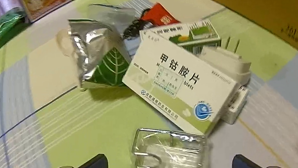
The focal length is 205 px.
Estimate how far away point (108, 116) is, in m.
0.252
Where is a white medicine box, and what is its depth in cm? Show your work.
Pixel: (180, 87)
Edge pixels: (159, 112), (193, 54)
Apparent size = √((193 − 159)² + (112 − 54)²) = 67 px
Actual size ≈ 7.0 cm
Depth = focal length × actual size / apparent size = 205 × 7.0 / 67 = 21.4 cm
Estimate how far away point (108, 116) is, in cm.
25.2
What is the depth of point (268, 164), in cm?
19.9
